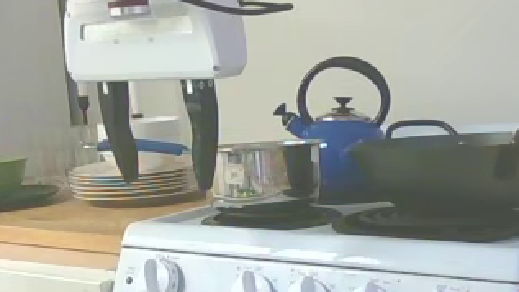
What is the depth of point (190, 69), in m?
0.548
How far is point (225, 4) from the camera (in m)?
0.534
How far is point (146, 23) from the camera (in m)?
0.567
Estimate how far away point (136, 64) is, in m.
0.580
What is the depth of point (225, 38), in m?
0.530
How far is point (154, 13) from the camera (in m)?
0.559
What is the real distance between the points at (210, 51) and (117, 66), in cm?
11.5
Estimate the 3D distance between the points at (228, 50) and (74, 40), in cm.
18.2
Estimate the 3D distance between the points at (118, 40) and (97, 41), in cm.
2.9
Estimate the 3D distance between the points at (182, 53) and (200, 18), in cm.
3.8
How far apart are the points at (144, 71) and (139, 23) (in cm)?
4.1
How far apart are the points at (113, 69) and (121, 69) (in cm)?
1.1
